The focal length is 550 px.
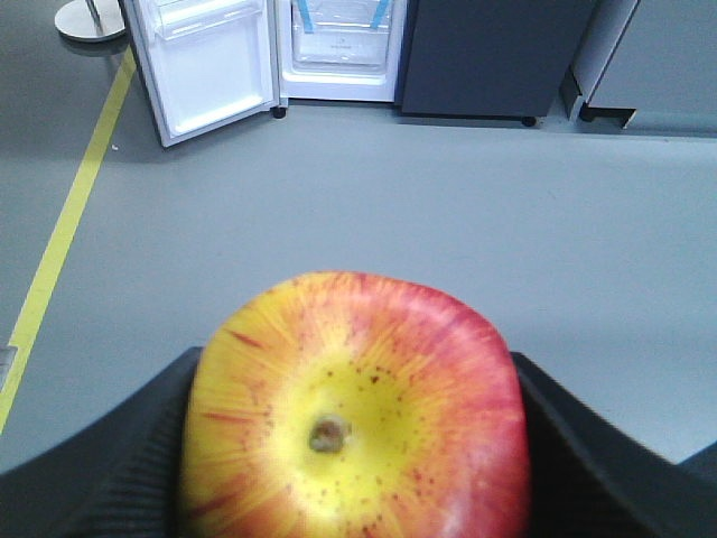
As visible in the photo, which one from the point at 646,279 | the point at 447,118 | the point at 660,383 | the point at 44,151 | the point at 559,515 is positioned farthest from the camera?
the point at 447,118

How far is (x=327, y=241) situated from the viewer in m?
1.46

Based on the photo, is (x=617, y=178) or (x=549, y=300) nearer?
(x=549, y=300)

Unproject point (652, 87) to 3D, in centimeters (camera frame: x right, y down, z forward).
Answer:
(90.1, -50.4, 170.2)

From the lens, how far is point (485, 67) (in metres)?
1.63

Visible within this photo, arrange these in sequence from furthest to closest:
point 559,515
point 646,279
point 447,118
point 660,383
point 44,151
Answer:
point 447,118 → point 44,151 → point 646,279 → point 660,383 → point 559,515

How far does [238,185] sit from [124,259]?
0.37 meters

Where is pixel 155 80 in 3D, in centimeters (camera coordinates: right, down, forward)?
(-50.6, -43.2, 139.1)

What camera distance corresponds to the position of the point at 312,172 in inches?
63.70

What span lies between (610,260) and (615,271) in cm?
3.6

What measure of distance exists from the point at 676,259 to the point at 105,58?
1.88m

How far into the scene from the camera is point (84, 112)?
1716mm

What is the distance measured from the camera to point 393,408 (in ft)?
0.32

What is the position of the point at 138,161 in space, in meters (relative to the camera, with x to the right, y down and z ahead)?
(-0.631, -0.262, 1.600)

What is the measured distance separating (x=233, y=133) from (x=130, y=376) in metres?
0.81

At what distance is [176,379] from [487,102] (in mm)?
1755

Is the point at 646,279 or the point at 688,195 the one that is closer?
the point at 646,279

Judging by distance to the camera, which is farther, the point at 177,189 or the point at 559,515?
the point at 177,189

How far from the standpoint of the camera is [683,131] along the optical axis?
183.9 cm

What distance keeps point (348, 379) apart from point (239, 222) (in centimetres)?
142.5

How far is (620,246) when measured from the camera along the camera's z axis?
1523 millimetres

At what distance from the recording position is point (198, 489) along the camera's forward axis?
0.299 feet

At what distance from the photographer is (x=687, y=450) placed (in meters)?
1.20
